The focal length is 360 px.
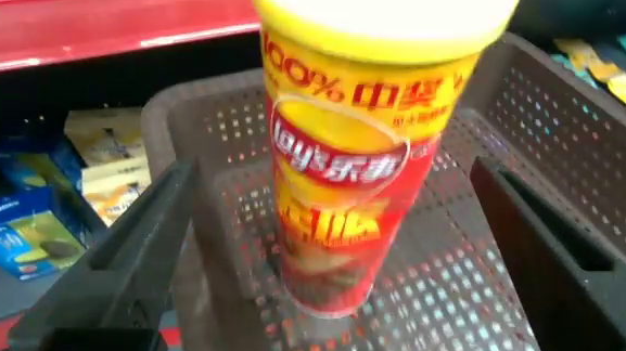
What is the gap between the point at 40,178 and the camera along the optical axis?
18.75 inches

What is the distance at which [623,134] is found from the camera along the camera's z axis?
0.267 metres

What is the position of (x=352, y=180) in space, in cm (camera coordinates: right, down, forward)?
(1.3, 0.2, 11.6)

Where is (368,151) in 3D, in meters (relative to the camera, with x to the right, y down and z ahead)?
(0.016, -0.007, 0.104)

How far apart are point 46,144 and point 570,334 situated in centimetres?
55.2

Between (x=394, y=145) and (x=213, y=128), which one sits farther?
(x=213, y=128)

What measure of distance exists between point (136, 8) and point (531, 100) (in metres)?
0.335

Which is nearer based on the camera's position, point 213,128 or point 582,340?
point 582,340

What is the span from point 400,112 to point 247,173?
0.215 metres

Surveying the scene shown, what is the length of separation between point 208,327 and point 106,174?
0.324 meters

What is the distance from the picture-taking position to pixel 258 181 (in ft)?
0.956

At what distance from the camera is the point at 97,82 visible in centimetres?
46.7

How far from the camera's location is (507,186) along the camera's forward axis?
0.103m

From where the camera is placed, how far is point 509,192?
3.98 inches

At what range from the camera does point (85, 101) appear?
0.478m

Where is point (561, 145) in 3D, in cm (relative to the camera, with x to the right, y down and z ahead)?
(22.0, -2.6, 31.1)

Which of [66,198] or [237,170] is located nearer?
[237,170]

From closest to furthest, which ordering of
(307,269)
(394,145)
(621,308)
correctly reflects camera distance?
(621,308)
(394,145)
(307,269)

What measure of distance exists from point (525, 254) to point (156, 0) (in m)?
0.247

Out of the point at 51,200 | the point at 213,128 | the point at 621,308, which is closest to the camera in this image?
the point at 621,308

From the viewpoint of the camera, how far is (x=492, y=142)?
1.134ft

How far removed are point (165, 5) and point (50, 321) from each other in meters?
0.222

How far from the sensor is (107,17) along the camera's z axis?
230mm
